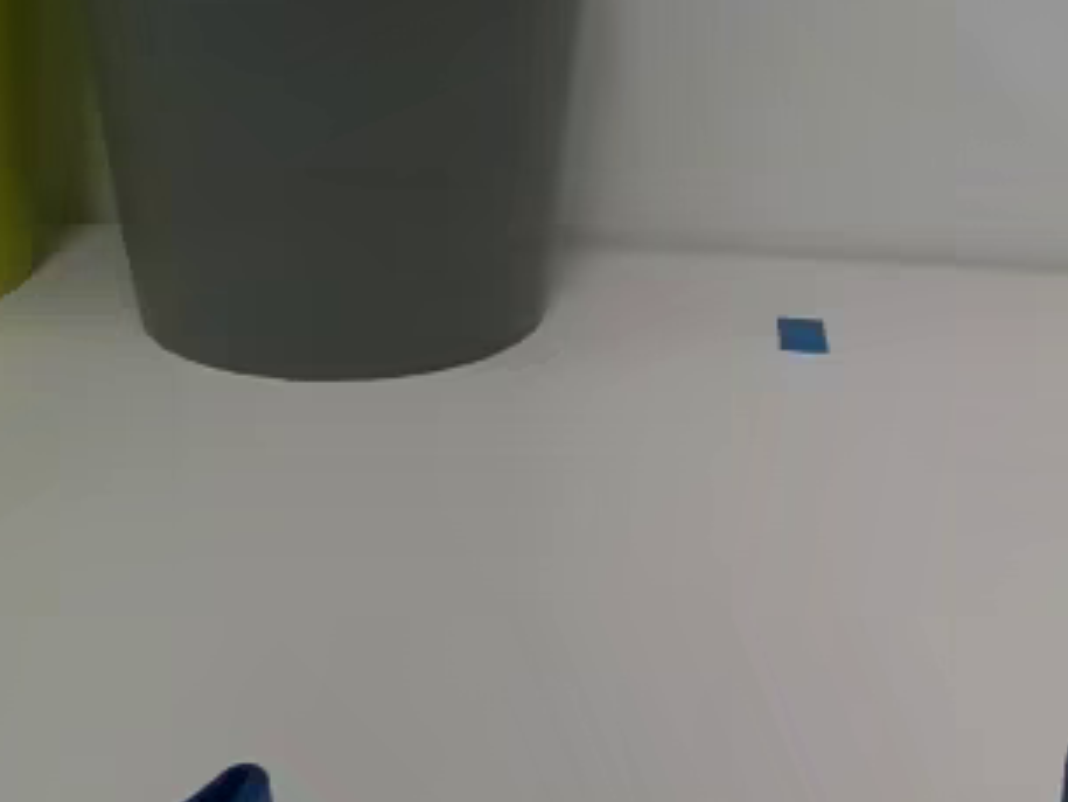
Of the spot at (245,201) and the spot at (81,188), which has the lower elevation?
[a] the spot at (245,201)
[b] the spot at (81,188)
b
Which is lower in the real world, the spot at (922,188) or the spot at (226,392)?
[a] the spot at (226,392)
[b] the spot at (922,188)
a
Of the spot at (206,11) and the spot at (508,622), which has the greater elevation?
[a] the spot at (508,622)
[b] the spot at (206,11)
b
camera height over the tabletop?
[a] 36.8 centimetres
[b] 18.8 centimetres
b
